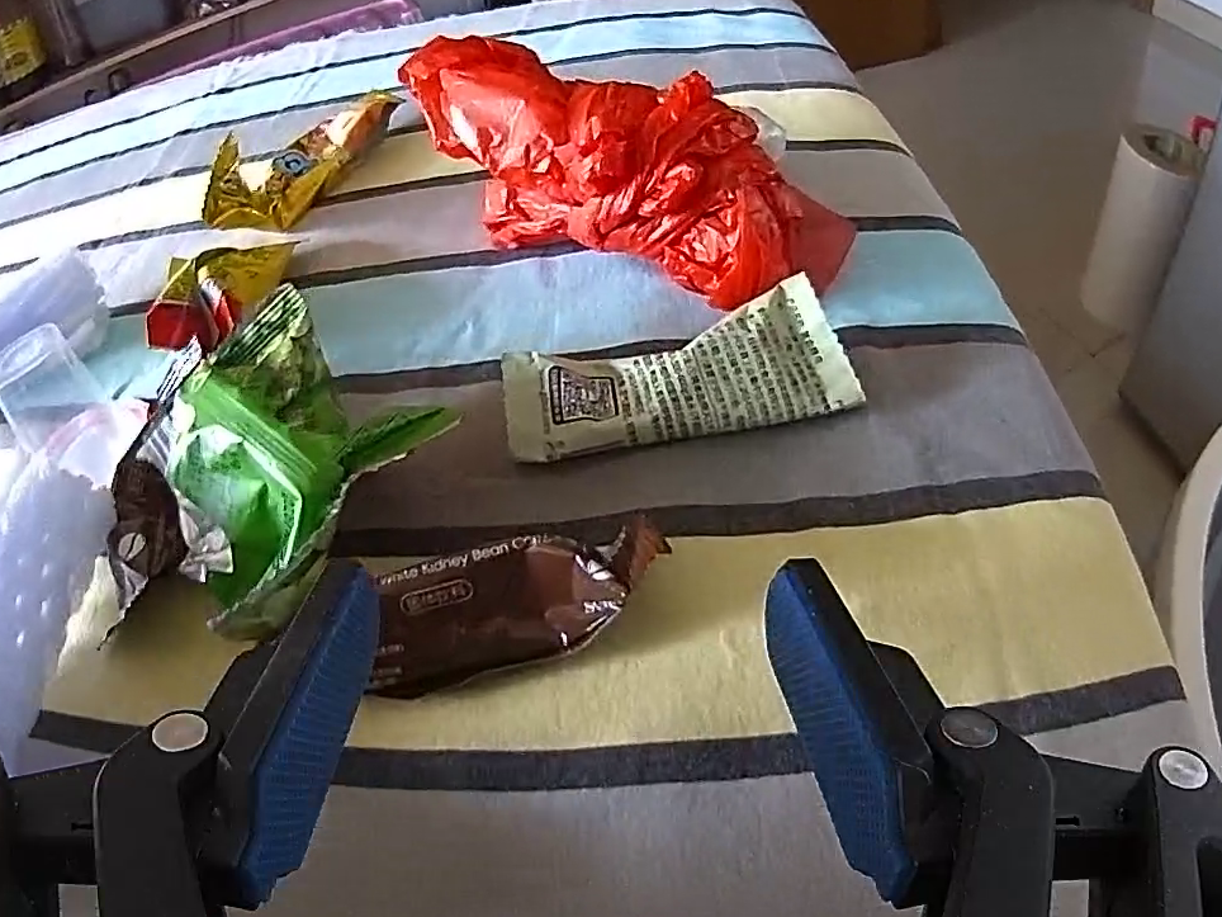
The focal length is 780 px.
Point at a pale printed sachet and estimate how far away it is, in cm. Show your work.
Position in the image: (675, 386)
Edges: (505, 416), (839, 339)
Size in the image = sqrt((839 - 505)**2 + (416 - 339)**2) = 343 px
Physical size ~ 7.8 cm
Depth = focal length * physical size / size in the image = 780 * 7.8 / 343 = 17.7 cm
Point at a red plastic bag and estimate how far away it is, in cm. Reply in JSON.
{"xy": [636, 176], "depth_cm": 18.5}
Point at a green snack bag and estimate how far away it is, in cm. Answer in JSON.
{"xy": [255, 468], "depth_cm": 14.7}
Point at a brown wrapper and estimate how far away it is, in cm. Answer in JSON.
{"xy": [510, 609], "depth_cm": 13.9}
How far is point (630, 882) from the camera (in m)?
0.109
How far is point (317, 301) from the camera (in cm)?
23.6
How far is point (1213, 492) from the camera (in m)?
0.178
